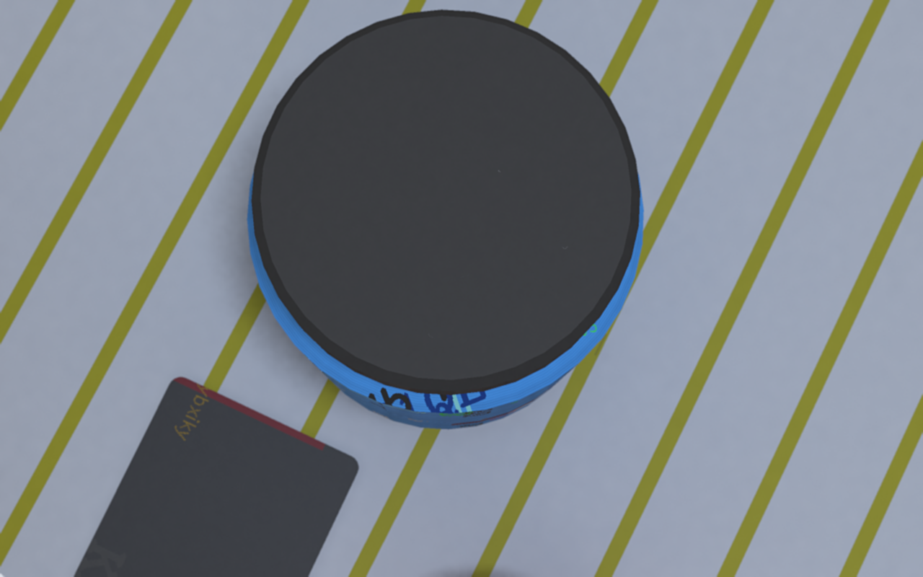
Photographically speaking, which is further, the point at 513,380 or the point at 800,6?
the point at 800,6

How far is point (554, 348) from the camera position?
266 mm

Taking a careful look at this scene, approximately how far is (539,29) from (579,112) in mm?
115

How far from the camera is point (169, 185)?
37.3cm

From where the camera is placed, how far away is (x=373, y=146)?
27.0 centimetres

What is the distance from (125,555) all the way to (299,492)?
1.85 inches

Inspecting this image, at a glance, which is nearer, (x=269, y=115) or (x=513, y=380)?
(x=513, y=380)

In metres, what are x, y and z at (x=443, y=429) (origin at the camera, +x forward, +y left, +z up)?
(0.365, 0.005, -0.037)

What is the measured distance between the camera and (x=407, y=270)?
0.875ft

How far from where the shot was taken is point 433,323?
265 mm

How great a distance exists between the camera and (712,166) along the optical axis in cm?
37.6

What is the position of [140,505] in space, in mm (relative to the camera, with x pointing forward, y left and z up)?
(360, 82, -56)

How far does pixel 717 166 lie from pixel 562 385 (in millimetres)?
72

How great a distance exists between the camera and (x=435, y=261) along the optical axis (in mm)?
267

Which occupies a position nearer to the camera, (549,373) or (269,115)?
(549,373)

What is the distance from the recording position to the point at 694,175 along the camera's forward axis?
376mm

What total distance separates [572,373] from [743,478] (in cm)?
5.2

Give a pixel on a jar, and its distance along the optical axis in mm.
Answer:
(445,216), 268 mm
